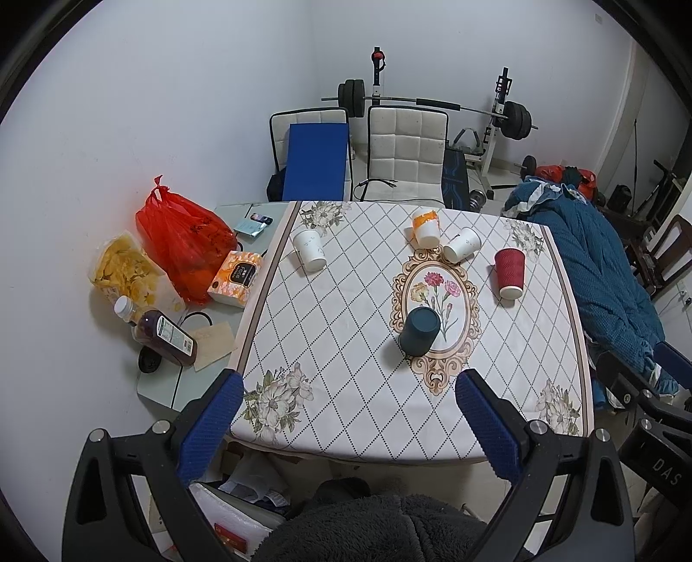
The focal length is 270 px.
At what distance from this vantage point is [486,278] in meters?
0.620

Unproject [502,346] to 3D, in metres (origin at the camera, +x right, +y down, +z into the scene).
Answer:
(0.351, 0.121, 0.521)

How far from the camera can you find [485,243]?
68.3 cm

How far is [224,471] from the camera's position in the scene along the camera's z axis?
91.9cm

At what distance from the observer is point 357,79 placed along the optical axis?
1495 mm

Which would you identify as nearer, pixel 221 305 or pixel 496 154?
pixel 221 305

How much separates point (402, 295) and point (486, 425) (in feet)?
1.761

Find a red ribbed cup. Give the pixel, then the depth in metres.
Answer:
[509, 273], 0.552 metres

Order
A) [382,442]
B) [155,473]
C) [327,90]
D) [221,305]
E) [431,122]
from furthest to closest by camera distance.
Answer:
[327,90] > [431,122] > [221,305] > [382,442] > [155,473]

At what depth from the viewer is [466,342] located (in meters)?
0.535

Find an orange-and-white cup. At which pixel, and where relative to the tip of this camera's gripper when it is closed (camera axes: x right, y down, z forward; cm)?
(425, 226), offset (19.7, -20.4, 50.8)

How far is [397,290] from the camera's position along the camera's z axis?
0.617 meters

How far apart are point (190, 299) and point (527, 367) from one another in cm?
83.5

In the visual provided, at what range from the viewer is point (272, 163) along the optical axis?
1.245 m

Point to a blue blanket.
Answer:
[597,277]

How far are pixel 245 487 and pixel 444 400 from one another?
0.893 meters

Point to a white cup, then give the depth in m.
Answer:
(463,244), 0.611 m

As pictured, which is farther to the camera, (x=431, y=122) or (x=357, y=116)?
(x=357, y=116)

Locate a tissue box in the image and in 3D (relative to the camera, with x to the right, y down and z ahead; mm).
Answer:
[236,279], at (-267, -34, 598)

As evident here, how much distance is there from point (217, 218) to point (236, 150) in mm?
467

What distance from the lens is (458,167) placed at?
1.797 meters

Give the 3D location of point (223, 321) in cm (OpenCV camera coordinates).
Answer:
(-30.3, 6.9, 59.8)

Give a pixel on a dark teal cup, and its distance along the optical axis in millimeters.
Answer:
[418, 332], 454 millimeters
